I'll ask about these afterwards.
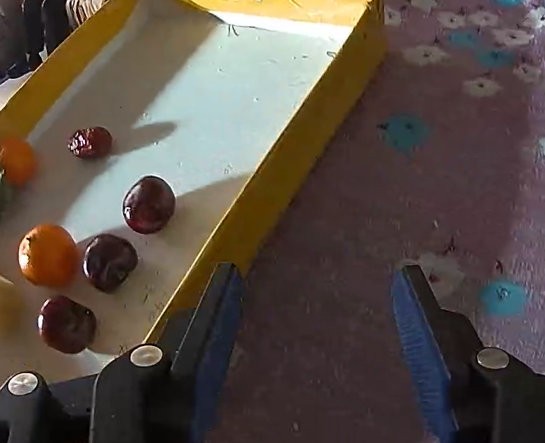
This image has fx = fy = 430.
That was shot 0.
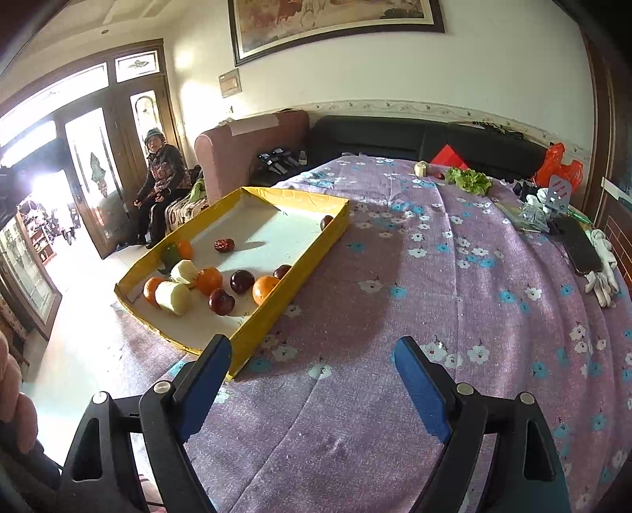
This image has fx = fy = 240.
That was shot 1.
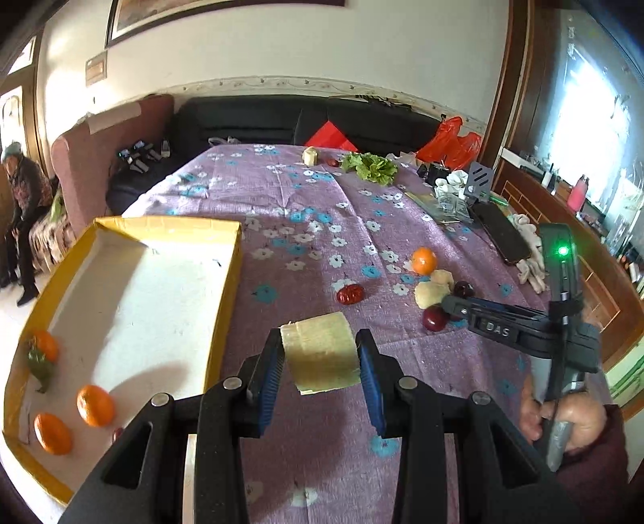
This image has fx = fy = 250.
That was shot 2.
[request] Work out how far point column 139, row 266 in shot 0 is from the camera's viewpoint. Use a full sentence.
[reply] The depth of point column 139, row 266 in shot 0 is 214 mm.
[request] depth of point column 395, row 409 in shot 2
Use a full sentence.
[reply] Point column 395, row 409 in shot 2 lies at roughly 66 mm from the camera.
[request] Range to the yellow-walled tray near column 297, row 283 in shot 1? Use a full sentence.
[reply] The camera is separated from the yellow-walled tray near column 297, row 283 in shot 1 by 267 mm.
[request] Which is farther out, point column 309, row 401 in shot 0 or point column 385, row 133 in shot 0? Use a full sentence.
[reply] Given point column 309, row 401 in shot 0 and point column 385, row 133 in shot 0, the farther one from the lens is point column 385, row 133 in shot 0.
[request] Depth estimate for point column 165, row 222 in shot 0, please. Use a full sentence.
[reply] The distance from the camera to point column 165, row 222 in shot 0 comes out to 218 mm.
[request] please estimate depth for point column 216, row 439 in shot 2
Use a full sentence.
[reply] From where the picture was taken, point column 216, row 439 in shot 2 is about 50 mm away.
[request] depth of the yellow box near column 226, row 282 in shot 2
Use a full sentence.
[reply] The yellow box near column 226, row 282 in shot 2 sits 202 mm from the camera.
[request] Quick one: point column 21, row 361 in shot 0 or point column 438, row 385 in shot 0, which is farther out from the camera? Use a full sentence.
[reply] Of point column 438, row 385 in shot 0 and point column 21, row 361 in shot 0, the one with the larger depth is point column 21, row 361 in shot 0.
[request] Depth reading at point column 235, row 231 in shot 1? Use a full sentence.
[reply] The estimated depth of point column 235, row 231 in shot 1 from the camera is 399 mm.
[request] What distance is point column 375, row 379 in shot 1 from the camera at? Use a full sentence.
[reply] The camera sees point column 375, row 379 in shot 1 at a depth of 187 mm.
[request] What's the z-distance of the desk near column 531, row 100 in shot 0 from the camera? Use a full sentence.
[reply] The distance from the camera to the desk near column 531, row 100 in shot 0 comes out to 195 mm.
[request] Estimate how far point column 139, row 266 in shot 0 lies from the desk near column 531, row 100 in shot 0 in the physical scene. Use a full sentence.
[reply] The distance from the desk near column 531, row 100 in shot 0 to point column 139, row 266 in shot 0 is 227 mm.
